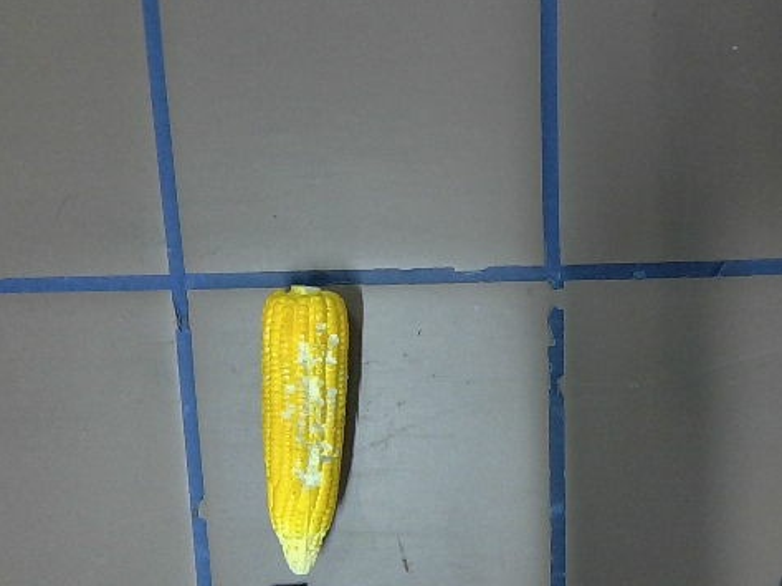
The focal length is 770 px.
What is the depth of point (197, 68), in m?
0.47
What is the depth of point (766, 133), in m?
0.46
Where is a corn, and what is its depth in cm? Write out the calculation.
Pixel: (303, 321)
Edges: (263, 430), (343, 430)
Span in the image = 343 - 263 = 80 px
Physical span ≈ 4.7 cm
Depth = focal length * physical span / span in the image = 770 * 4.7 / 80 = 45.2 cm
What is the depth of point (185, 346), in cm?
49.8
